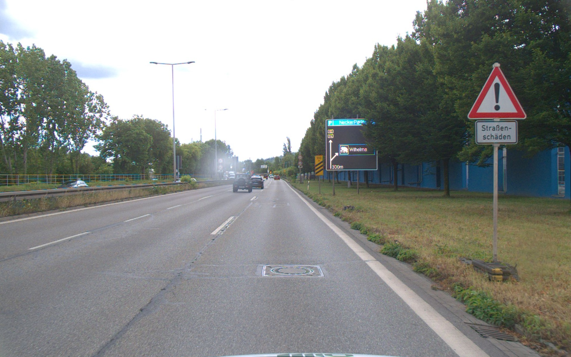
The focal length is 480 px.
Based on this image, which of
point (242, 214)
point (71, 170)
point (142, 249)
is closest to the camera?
point (142, 249)

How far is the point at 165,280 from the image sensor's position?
6938mm

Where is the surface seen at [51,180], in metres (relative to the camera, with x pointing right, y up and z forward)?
(-33.38, -0.67, 67.01)

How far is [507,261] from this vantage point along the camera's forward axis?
6943 millimetres

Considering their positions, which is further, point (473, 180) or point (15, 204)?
point (473, 180)

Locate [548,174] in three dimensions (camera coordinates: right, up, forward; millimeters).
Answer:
(14601, 74, 27159)

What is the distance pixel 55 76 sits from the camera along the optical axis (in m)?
62.5

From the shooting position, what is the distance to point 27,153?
61492mm

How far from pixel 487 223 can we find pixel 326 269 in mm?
6936

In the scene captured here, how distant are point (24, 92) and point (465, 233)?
60170mm

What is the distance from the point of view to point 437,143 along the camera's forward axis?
86.4 ft

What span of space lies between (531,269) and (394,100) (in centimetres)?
2125

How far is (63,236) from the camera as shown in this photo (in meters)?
11.8

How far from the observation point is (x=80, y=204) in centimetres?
2177

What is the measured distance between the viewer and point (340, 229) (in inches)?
549

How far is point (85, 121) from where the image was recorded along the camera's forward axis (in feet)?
241

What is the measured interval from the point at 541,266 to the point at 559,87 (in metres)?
8.97

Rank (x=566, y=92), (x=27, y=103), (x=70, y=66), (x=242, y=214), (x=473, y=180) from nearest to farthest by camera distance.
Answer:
(x=566, y=92), (x=242, y=214), (x=473, y=180), (x=27, y=103), (x=70, y=66)

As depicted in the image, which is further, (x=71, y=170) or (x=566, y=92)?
(x=71, y=170)

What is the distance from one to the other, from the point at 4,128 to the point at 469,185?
56.5 m

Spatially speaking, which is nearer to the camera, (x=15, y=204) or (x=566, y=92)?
(x=566, y=92)

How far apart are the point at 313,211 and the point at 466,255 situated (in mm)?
12692

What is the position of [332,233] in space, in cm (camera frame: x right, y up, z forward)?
(115, -149, 1303)
